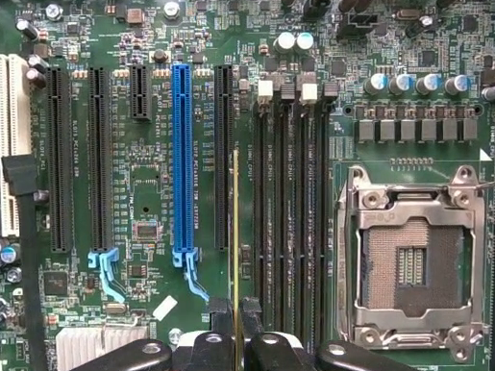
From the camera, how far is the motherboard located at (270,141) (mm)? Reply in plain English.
The motherboard located at (270,141) sits 191 mm from the camera.
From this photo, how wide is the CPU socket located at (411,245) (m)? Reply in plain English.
The span of the CPU socket located at (411,245) from edge to edge is 0.077 m.
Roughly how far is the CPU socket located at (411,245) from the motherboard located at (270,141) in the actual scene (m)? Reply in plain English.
Measured in 3D, the distance from the CPU socket located at (411,245) to the motherboard located at (270,141) is 0.090 m.
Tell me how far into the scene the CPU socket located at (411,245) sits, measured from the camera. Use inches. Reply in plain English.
The CPU socket located at (411,245) sits 7.6 in from the camera.
